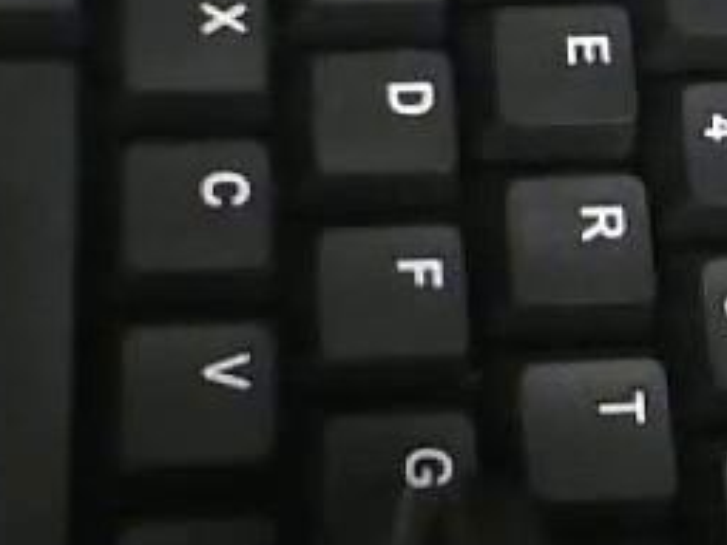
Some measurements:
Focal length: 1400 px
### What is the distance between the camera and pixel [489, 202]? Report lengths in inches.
Approx. 5.5 inches.

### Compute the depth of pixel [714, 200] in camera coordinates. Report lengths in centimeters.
Approx. 14.0 centimeters.

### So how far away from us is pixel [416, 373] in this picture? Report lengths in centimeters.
Approx. 13.4 centimeters.

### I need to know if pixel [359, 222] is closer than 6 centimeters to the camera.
No.

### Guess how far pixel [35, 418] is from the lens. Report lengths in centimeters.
Approx. 13.3 centimeters.

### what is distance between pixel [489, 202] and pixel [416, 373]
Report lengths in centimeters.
Approx. 1.9 centimeters.

